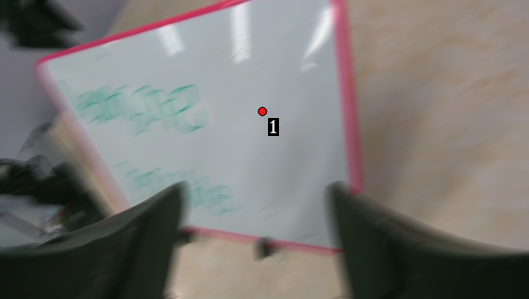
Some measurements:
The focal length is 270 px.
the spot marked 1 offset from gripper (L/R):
right by 0.2cm
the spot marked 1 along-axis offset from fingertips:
12.8cm
